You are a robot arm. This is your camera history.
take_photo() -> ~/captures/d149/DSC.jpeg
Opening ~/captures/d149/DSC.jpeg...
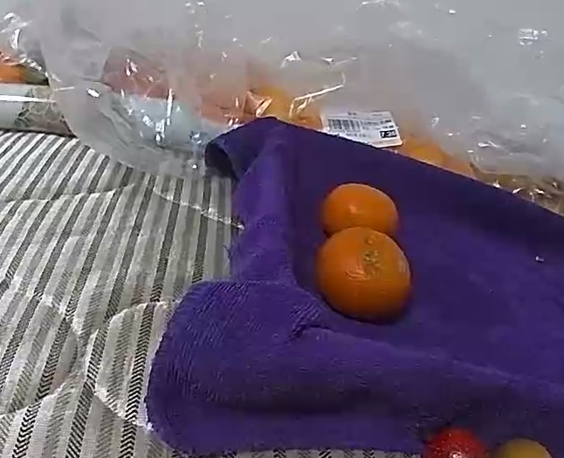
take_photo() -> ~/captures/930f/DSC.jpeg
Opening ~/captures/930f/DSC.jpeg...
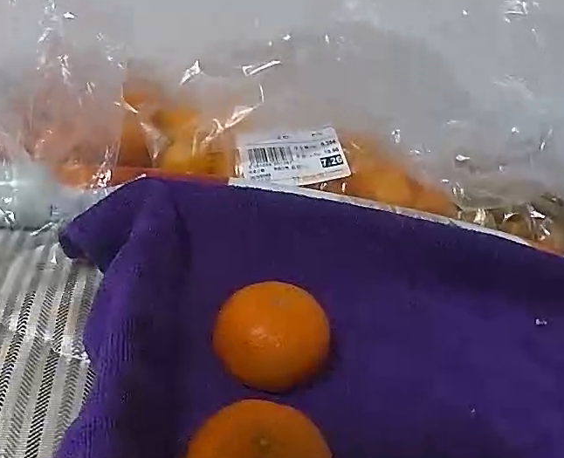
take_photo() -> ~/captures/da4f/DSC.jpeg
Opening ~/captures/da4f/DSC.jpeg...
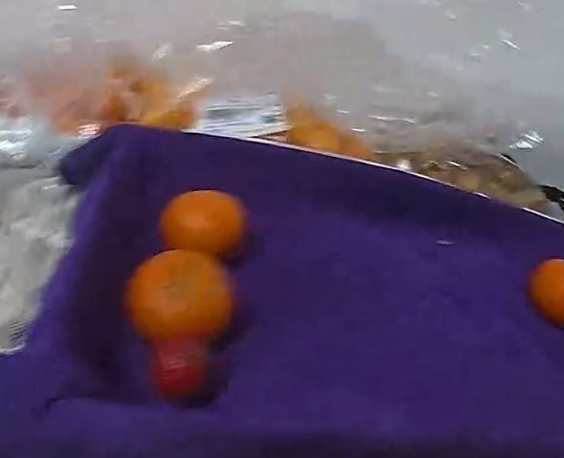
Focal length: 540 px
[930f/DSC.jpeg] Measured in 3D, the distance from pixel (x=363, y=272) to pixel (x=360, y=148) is 96 millimetres.
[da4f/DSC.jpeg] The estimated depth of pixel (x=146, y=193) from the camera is 273 millimetres.
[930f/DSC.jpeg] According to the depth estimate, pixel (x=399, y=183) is 301 millimetres from the camera.
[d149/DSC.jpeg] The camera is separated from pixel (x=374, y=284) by 211 millimetres.
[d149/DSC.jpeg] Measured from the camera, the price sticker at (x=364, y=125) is 400 millimetres away.
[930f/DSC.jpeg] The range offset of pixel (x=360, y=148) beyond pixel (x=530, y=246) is 45 millimetres.
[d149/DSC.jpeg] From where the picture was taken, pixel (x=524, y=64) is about 426 millimetres away.
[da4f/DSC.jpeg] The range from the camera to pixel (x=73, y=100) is 310 millimetres.
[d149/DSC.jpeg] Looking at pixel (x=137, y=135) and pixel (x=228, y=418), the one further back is pixel (x=137, y=135).
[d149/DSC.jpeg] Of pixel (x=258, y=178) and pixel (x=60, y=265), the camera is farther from pixel (x=258, y=178).
